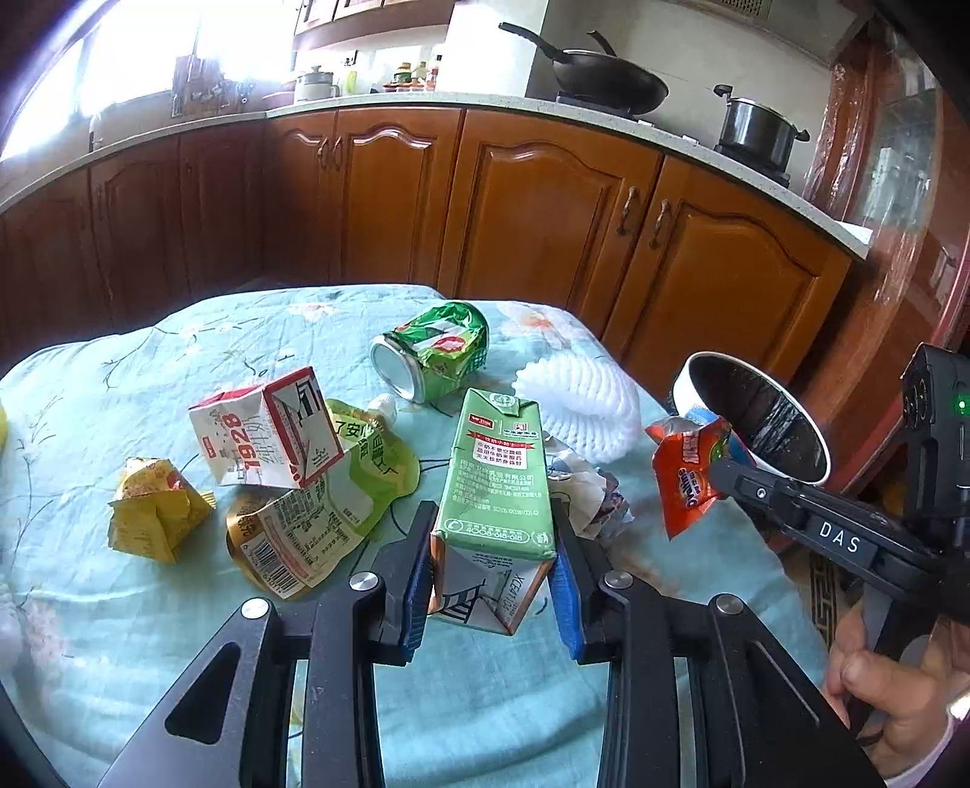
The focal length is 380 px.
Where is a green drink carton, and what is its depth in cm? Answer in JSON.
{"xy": [493, 543], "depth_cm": 9.3}
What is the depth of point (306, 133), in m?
0.838
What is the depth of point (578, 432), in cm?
23.1
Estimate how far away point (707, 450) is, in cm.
18.3
